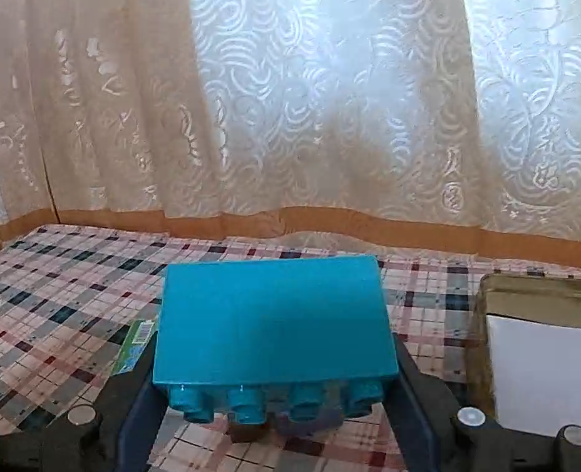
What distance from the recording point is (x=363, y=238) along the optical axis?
1.327 feet

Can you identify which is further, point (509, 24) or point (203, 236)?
point (203, 236)

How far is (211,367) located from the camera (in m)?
0.09

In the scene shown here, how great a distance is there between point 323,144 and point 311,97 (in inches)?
2.01

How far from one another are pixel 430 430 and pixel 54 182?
1.960 feet

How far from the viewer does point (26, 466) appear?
55 millimetres

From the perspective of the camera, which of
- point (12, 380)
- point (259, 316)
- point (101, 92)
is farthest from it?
point (101, 92)

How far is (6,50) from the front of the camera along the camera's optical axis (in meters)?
0.41

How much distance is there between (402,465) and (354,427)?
38 mm

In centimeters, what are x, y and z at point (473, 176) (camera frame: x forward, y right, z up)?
(33.5, 17.4, 5.6)

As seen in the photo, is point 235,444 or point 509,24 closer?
point 235,444

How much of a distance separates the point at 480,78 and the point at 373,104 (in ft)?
0.35

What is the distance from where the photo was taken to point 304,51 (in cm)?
36.3

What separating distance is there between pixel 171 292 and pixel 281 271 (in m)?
0.03

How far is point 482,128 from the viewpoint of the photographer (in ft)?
1.02

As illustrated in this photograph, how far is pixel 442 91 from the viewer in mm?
299

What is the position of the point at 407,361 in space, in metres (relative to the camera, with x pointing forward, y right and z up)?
(0.094, 0.031, -0.033)

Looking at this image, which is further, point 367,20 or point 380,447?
point 367,20

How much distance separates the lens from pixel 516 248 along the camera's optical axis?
1.137 feet

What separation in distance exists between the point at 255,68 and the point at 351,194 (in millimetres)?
162

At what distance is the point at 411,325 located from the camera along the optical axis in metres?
0.28

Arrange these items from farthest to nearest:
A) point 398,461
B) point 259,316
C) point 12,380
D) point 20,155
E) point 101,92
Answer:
point 20,155, point 101,92, point 12,380, point 398,461, point 259,316

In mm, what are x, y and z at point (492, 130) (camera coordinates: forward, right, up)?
(310, 186, 97)
